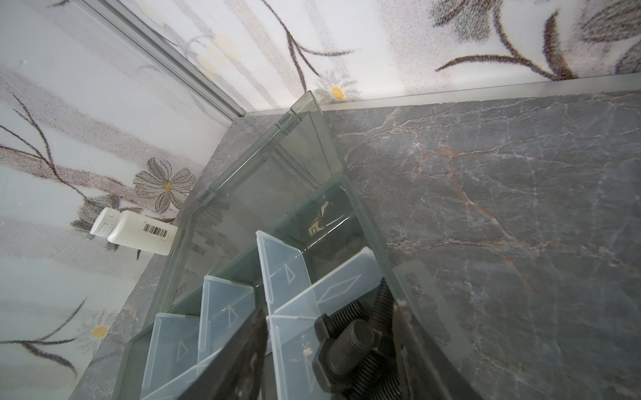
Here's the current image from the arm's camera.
### If something is placed just left of the white bottle at (130, 229) in the picture, is it on the side of the white bottle at (130, 229) that faces the black screw at (348, 350)?
no

### When rendering a z-buffer whose values increase with distance from the camera, which has the smaller value, the white bottle at (130, 229) or the black screw at (348, 350)?
the black screw

### Someone named the side of the white bottle at (130, 229) that the black screw at (348, 350) is on and got it right. Which side did they name, left or right?
right

### Suppose the picture is drawn on a screen starting at its bottom row. Which shows up first, the white bottle at (130, 229) or the black screw at (348, 350)?
the black screw

